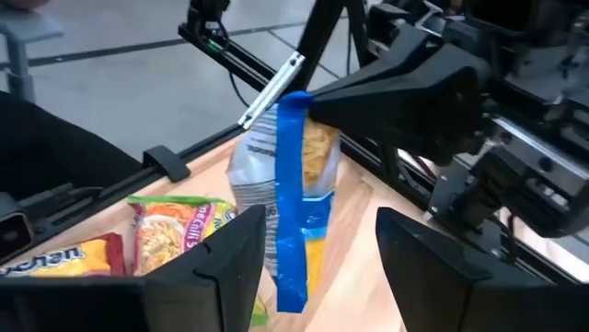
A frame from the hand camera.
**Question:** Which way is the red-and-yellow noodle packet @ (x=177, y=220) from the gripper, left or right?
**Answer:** Left.

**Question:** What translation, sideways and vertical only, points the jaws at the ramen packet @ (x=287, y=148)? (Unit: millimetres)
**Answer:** Left: 14mm and up: 12mm.

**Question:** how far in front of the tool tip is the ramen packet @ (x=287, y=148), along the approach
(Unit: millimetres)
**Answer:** Around 49mm.

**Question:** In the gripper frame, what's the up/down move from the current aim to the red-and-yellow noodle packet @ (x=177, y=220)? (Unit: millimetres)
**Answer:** Down: 95mm.

